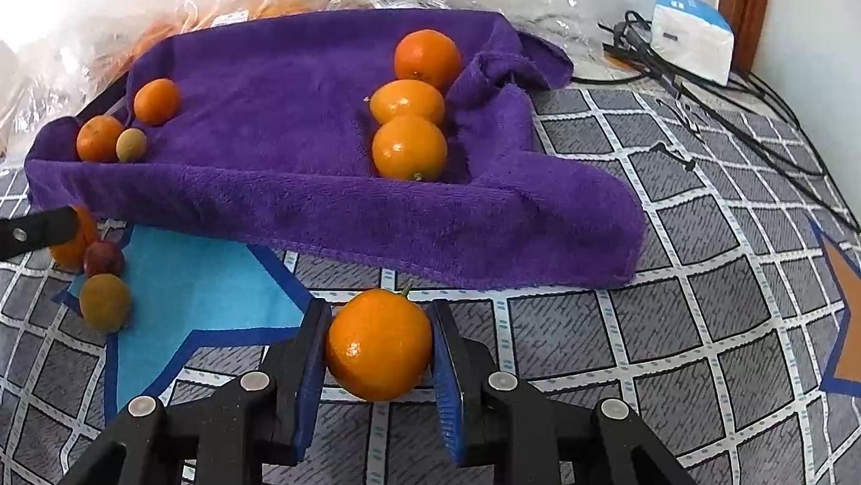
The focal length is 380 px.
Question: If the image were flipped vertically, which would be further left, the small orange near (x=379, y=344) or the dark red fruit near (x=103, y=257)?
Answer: The dark red fruit.

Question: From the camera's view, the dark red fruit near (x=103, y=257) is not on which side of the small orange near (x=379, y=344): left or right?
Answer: Right.

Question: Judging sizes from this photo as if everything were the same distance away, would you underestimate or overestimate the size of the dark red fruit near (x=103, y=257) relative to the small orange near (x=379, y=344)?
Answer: Underestimate.

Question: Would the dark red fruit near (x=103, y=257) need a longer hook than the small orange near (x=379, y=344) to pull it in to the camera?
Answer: Yes.

